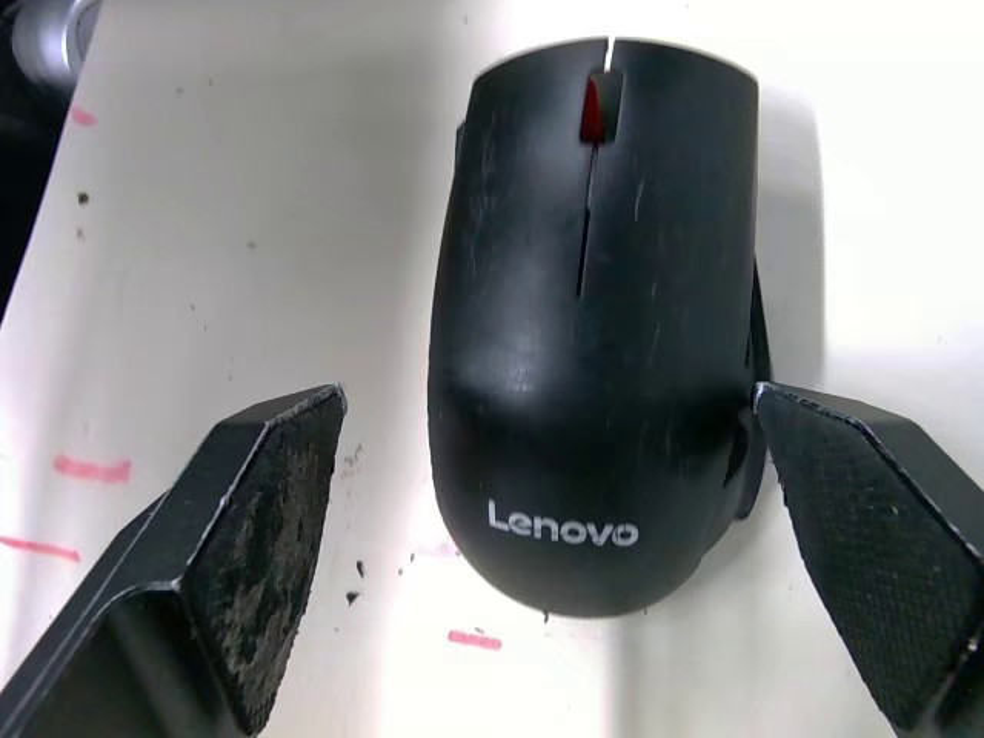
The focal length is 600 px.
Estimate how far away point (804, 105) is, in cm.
14.7
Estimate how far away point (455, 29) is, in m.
0.17
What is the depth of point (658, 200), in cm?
10.7
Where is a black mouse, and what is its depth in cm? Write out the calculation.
Location: (600, 349)
Endpoints: (588, 616), (612, 49)
Size in pixels = √((612 − 588)² + (616 − 49)²) = 568 px
Real size ≈ 10.5 cm
Depth = focal length × real size ÷ size in pixels = 600 × 10.5 ÷ 568 = 11.1 cm
